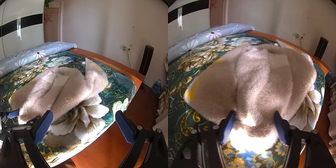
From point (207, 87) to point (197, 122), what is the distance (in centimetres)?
7.3

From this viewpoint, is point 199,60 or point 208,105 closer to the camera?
point 208,105

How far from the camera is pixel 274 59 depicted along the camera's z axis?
19.2cm

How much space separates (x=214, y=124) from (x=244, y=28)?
749 mm

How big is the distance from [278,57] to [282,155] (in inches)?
8.80

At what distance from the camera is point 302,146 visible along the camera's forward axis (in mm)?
100

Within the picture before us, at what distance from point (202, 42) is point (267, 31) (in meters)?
1.59

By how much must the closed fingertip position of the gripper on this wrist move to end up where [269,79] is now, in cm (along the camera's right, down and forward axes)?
(3.0, -5.5, 1.4)

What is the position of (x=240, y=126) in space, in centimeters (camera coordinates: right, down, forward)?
(-1.5, 5.7, 9.6)

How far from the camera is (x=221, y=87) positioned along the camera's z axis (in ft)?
0.42

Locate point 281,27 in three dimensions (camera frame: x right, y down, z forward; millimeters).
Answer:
(580, -1157, 1245)

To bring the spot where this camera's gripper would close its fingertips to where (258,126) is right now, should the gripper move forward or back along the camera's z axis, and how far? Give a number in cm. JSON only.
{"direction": "back", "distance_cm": 3.5}

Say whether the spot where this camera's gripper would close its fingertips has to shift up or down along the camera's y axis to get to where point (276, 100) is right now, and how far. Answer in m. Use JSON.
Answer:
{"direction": "up", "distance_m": 0.023}

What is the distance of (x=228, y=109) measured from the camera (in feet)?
0.36

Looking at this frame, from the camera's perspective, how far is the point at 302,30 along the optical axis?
990 millimetres

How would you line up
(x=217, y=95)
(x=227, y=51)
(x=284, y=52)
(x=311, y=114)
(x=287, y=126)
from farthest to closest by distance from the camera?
1. (x=227, y=51)
2. (x=284, y=52)
3. (x=311, y=114)
4. (x=217, y=95)
5. (x=287, y=126)

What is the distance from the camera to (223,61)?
23.0 cm

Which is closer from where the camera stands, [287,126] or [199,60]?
[287,126]

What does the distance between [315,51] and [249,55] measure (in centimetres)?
121.8

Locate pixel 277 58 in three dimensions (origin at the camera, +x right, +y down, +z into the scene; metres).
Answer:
(0.066, -0.067, 0.193)

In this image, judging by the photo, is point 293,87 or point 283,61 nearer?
point 293,87

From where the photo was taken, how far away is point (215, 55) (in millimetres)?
297

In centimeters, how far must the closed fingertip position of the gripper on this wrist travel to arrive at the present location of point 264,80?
5.6

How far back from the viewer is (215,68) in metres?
0.18

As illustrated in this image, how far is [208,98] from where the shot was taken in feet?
0.39

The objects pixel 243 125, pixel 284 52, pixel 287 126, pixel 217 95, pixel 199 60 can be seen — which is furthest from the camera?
pixel 199 60

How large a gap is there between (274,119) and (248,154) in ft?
0.25
